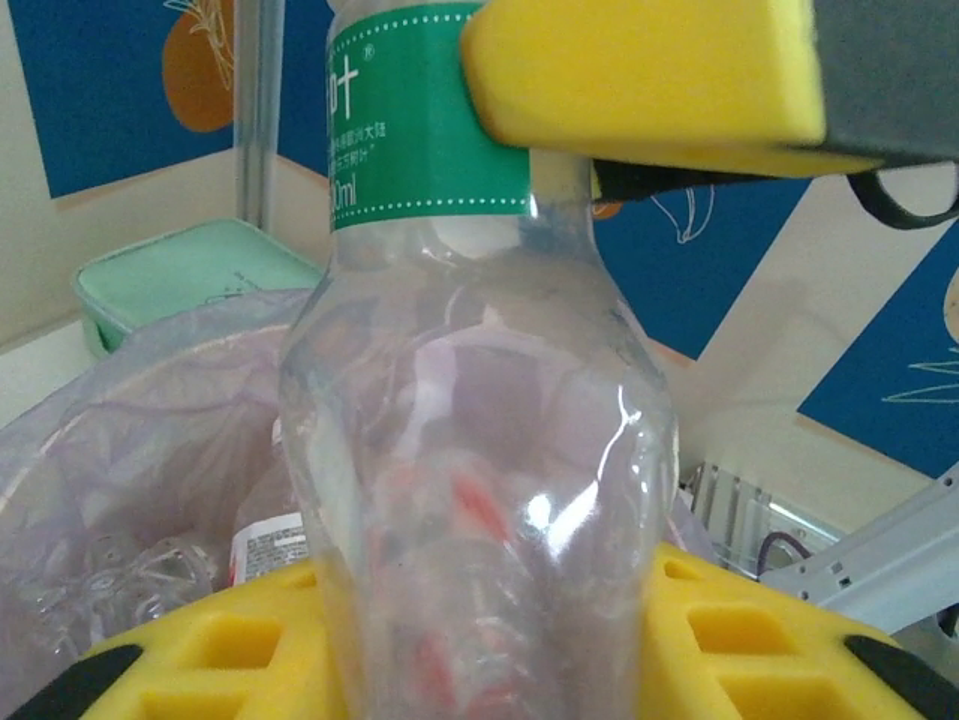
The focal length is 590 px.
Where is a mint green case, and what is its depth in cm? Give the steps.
Position in the image: (171, 273)
Edge pixels: (84, 310), (283, 246)
Size in pixels = sqrt((283 - 84)^2 + (310 - 246)^2) = 209 px
Physical size ≈ 22.4 cm
Depth = focal length * physical size / size in pixels = 590 * 22.4 / 209 = 63.2 cm
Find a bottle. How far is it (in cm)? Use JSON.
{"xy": [477, 413], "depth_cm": 7.4}
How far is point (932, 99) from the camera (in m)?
0.07
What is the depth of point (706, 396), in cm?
72.0
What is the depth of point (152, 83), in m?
0.64
